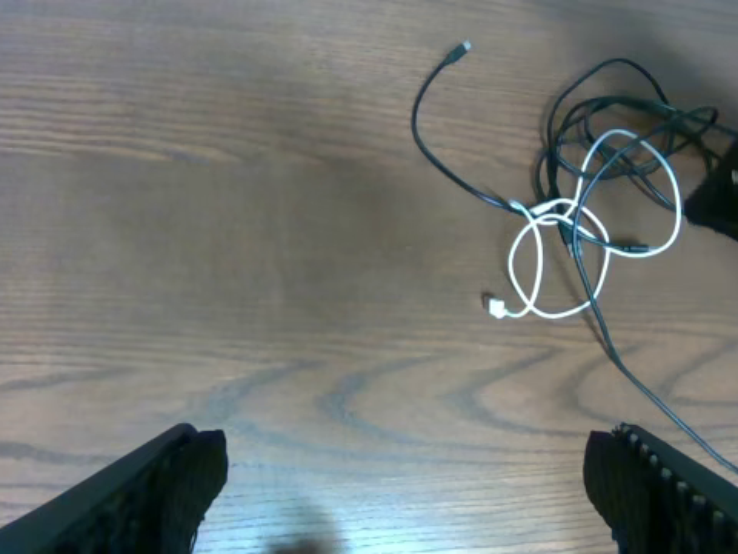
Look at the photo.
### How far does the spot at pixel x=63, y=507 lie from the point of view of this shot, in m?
Around 0.066 m.

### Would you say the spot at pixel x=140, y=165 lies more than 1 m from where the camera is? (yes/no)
No.

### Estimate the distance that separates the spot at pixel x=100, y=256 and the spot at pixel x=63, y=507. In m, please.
Around 0.405 m.

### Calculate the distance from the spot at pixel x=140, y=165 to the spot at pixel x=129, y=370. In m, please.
Around 0.176 m.

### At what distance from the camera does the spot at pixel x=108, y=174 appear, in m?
Around 0.445 m.

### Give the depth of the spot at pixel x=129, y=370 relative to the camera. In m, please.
Around 0.405 m.

